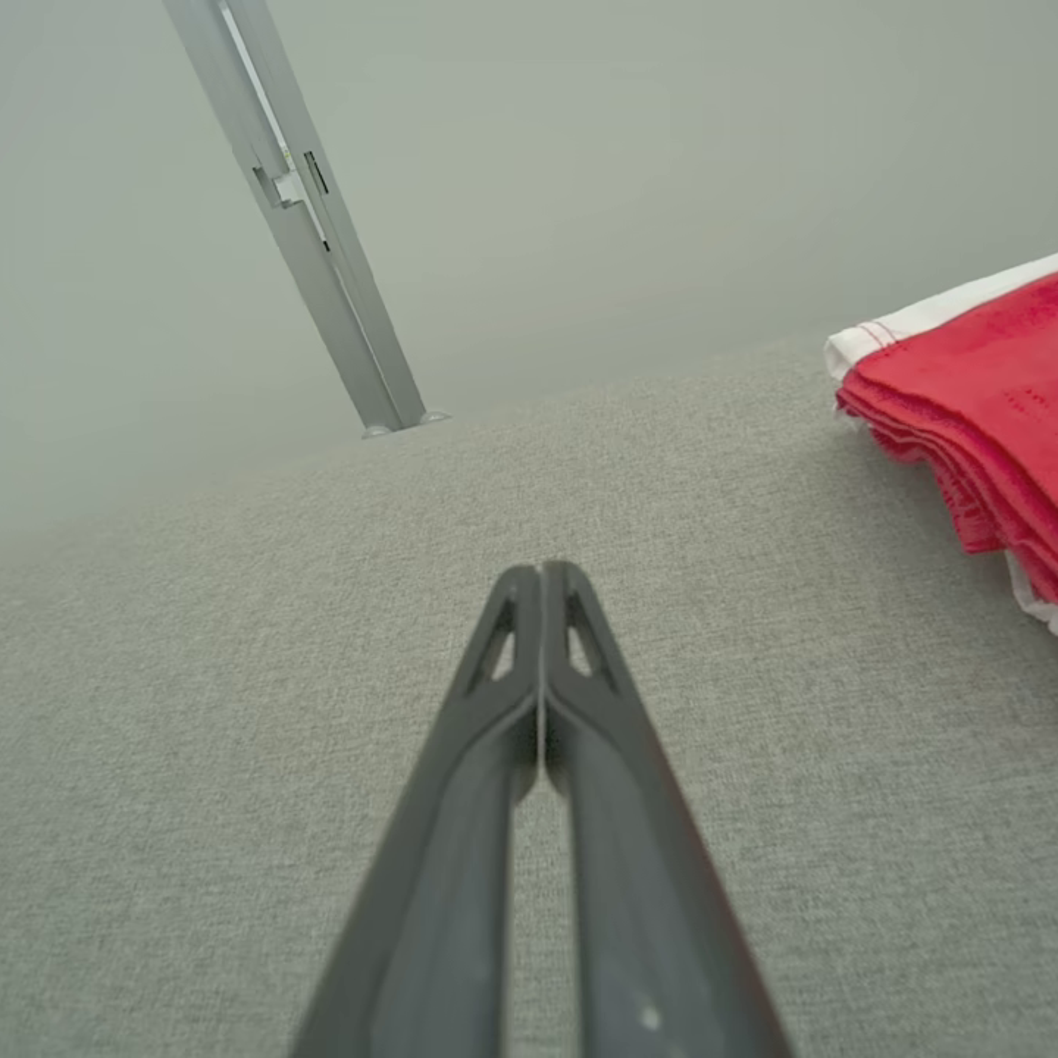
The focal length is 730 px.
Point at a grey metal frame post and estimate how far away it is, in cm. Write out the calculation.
Pixel: (334, 276)
Endpoints: (270, 224), (338, 193)
Apparent size = sqrt((338 - 270)^2 + (224 - 193)^2) = 75 px
Real size: about 7.1 cm
Distance from the camera = focal length * real size / apparent size = 730 * 7.1 / 75 = 69.1 cm
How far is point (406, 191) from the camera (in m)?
0.637
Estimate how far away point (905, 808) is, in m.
0.177
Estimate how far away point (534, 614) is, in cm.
9.2
